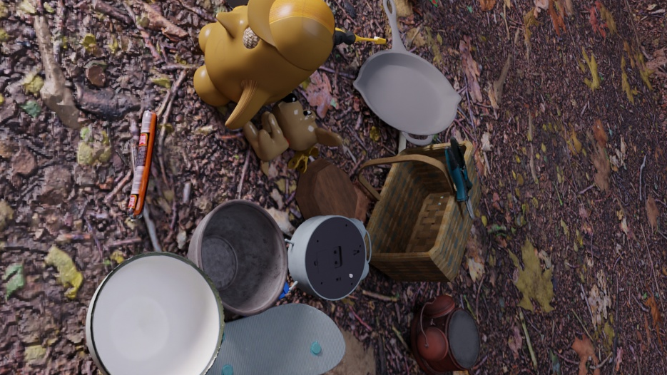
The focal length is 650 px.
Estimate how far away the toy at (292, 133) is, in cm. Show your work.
Edge pixels: (256, 155), (315, 113)
True size parallel to the image plane ~ 10.7 cm
Size in pixels = sqrt((315 - 256)**2 + (155 - 113)**2) = 72 px
Depth = focal length * true size / size in pixels = 650 * 10.7 / 72 = 96.6 cm
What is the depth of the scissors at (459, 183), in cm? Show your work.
Edge pixels: (450, 140), (472, 220)
True size parallel to the image plane ~ 13.0 cm
Size in pixels = sqrt((472 - 450)**2 + (220 - 140)**2) = 83 px
Depth = focal length * true size / size in pixels = 650 * 13.0 / 83 = 101.8 cm
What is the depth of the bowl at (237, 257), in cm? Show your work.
Edge pixels: (211, 211), (275, 302)
True size parallel to the image plane ~ 14.3 cm
Size in pixels = sqrt((275 - 211)**2 + (302 - 211)**2) = 111 px
Depth = focal length * true size / size in pixels = 650 * 14.3 / 111 = 83.7 cm
